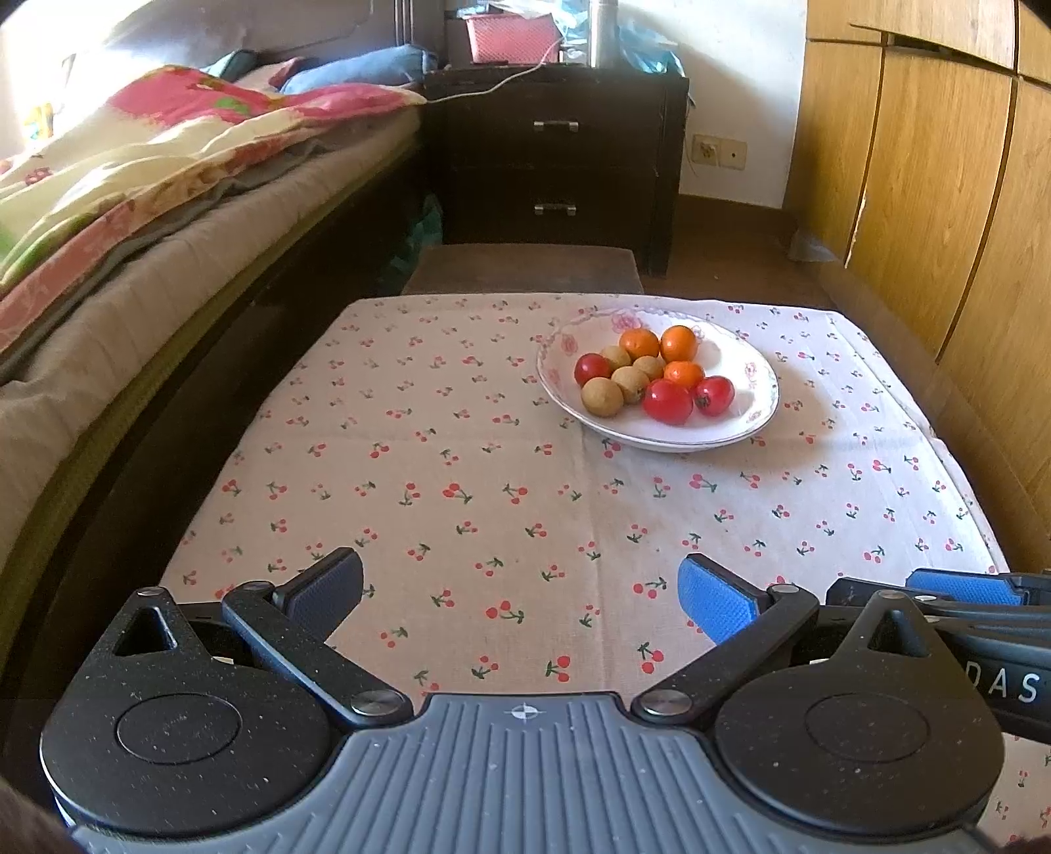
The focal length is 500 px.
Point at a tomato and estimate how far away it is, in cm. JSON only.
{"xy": [665, 401], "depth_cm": 32.7}
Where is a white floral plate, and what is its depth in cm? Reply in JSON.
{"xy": [724, 354], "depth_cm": 38.6}
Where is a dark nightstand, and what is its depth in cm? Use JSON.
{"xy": [571, 152], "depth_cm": 89.0}
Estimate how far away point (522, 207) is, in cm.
97.9
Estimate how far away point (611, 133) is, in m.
0.854
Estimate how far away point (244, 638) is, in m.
0.078
